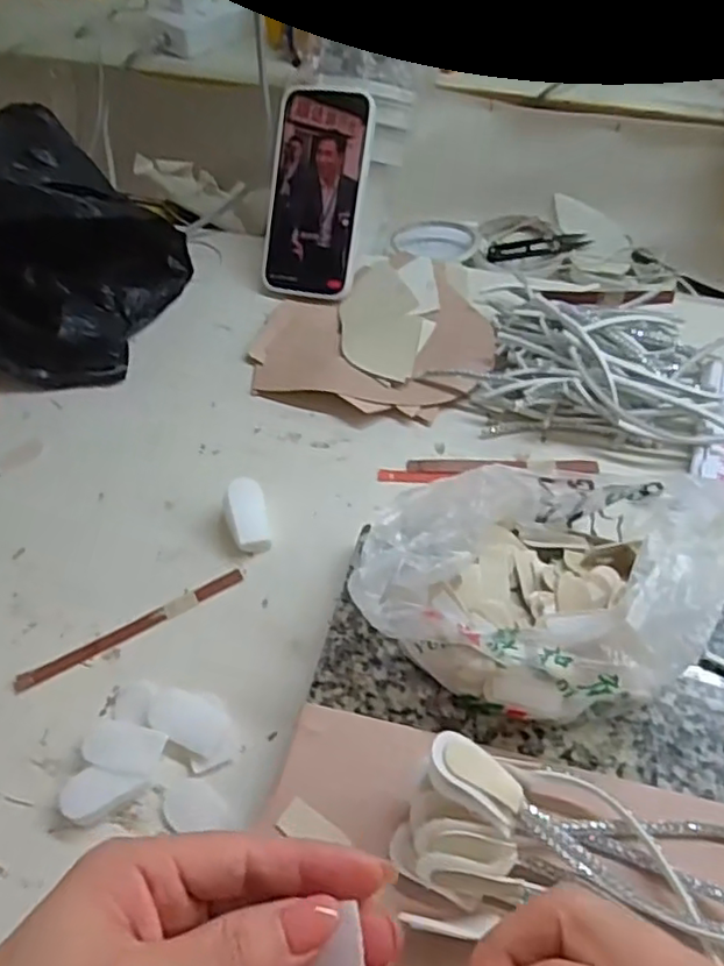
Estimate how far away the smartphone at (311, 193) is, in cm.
61.0
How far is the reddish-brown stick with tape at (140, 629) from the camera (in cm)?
42.8
